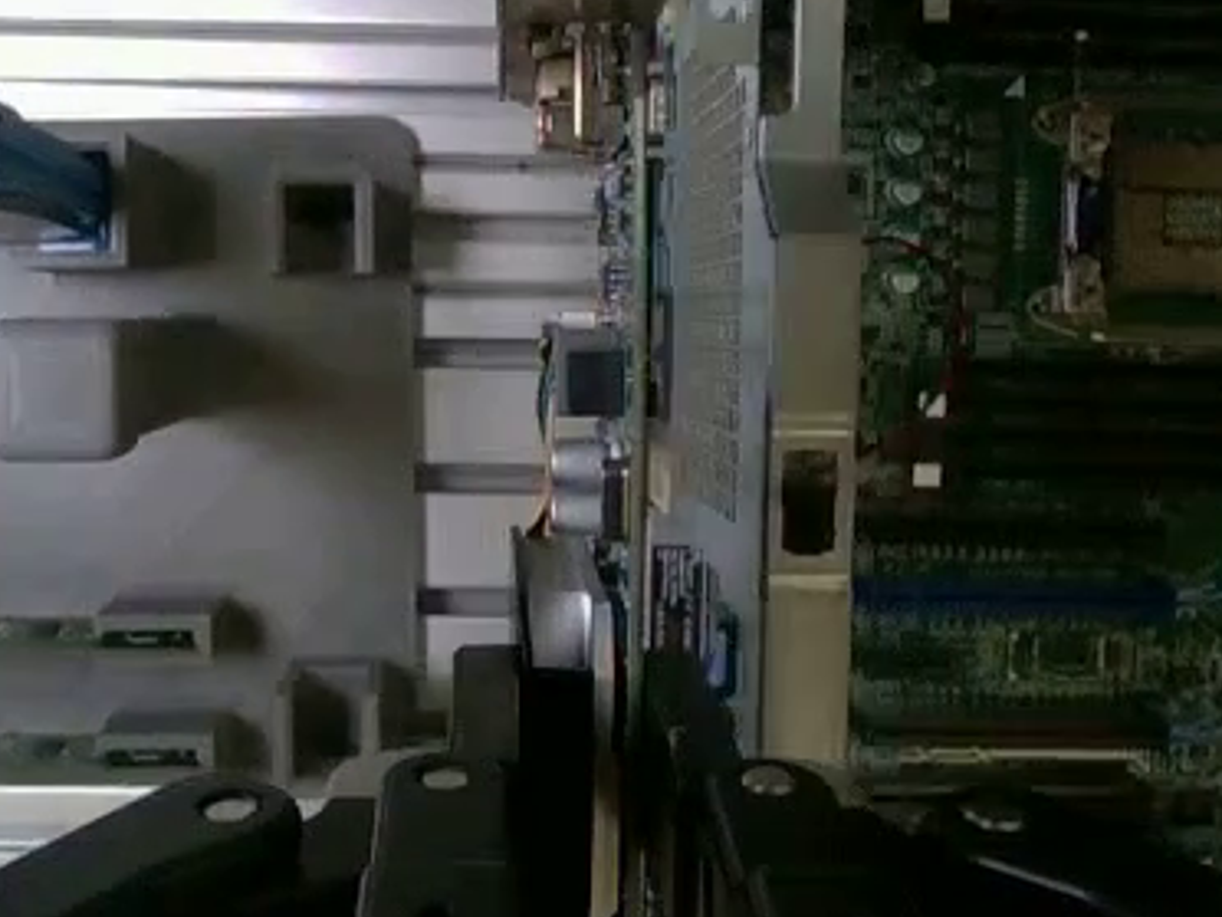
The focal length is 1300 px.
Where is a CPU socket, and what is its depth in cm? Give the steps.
Location: (1190, 198)
Edge pixels: (1185, 347), (1191, 107)
Apparent span = √((1191 - 1185)² + (347 - 107)²) = 240 px
Actual span ≈ 7.2 cm
Distance = focal length × actual span / apparent span = 1300 × 7.2 / 240 = 39.0 cm
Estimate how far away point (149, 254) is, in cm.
38.1
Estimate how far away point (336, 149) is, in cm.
40.0
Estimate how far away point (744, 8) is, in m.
0.253
